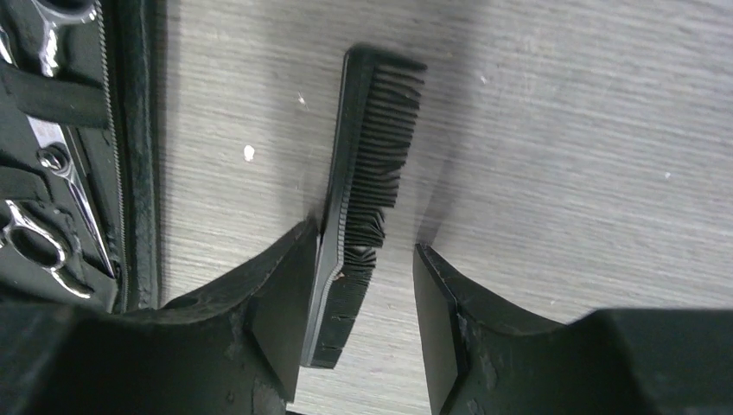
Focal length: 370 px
How far is the zip case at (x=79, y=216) laterally from where the fingertips are? Answer: 11.6 cm to the left.
In this wrist-cam shot, is the scissors at (x=57, y=153) right of the fingers? Answer: Nope.
How far in the gripper's pointing direction does the zip case lie beyond the fingertips? Answer: 1.2 cm.
